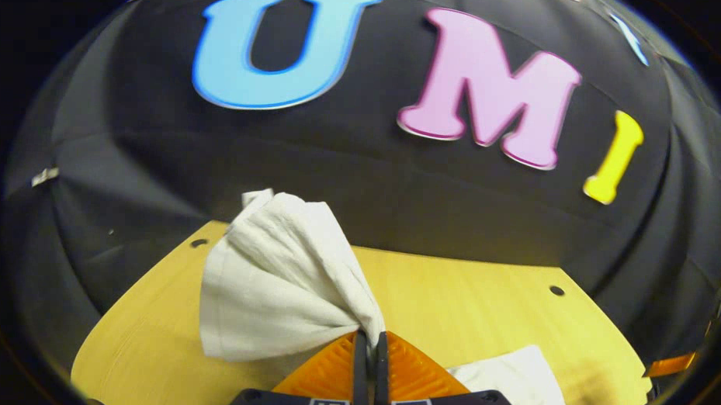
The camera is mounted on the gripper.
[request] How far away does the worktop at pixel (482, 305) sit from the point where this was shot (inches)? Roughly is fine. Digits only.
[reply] 16
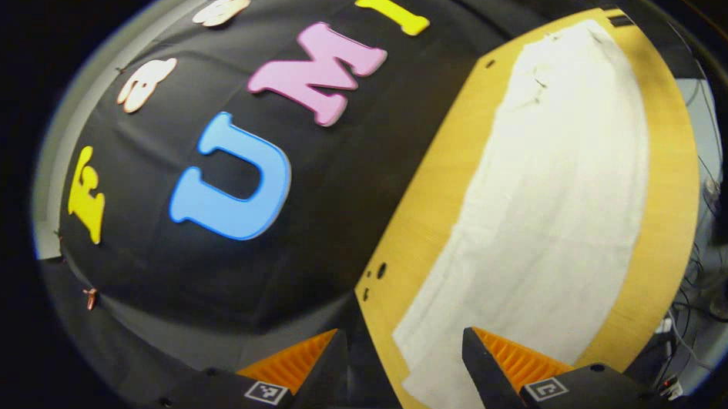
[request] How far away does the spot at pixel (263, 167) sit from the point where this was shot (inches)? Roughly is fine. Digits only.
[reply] 23
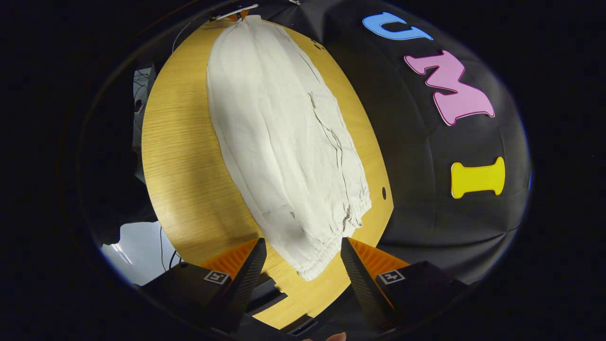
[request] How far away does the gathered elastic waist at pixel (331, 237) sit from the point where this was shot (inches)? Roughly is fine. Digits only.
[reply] 9
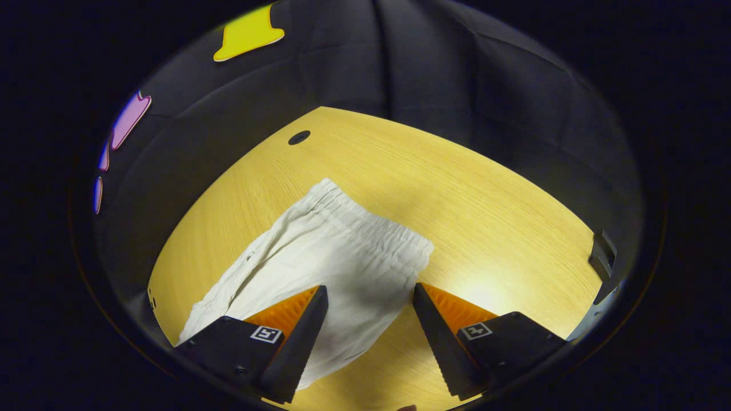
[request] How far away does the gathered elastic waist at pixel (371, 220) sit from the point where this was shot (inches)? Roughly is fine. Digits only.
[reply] 7
